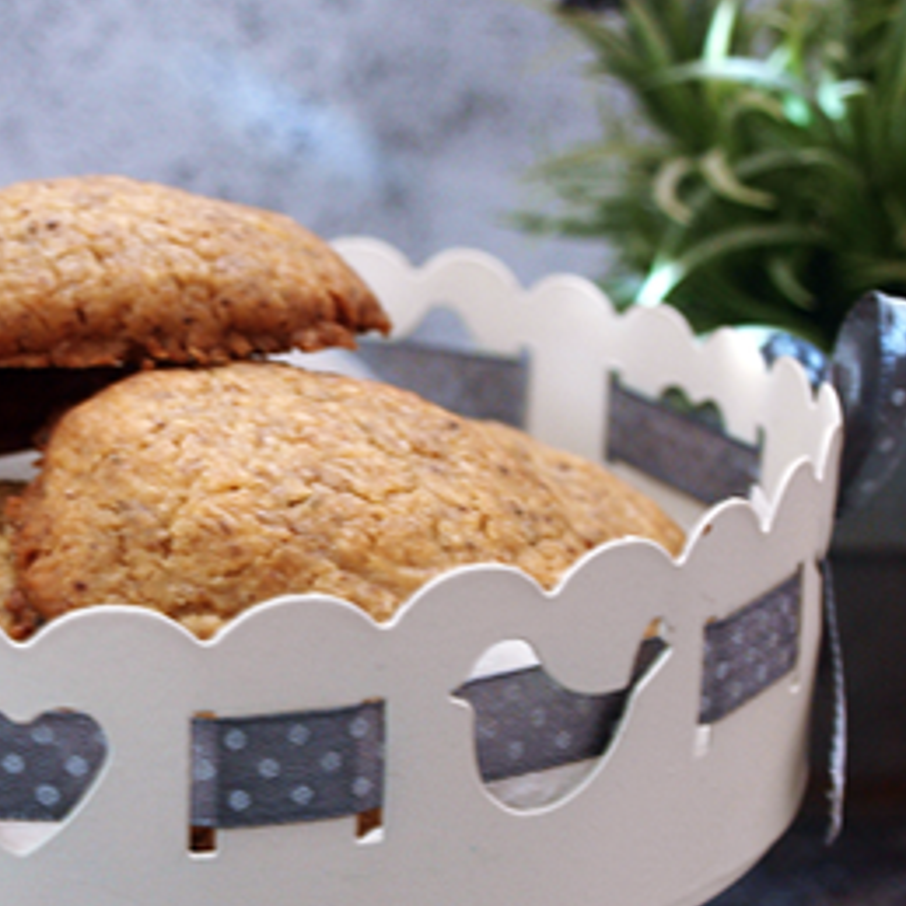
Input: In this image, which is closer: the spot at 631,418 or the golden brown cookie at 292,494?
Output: the golden brown cookie at 292,494
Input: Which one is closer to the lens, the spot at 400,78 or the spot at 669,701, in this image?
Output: the spot at 669,701
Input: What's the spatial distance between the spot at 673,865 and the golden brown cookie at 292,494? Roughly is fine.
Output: 9cm
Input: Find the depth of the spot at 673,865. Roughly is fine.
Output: 50cm
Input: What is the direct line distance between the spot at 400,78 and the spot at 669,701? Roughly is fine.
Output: 35cm
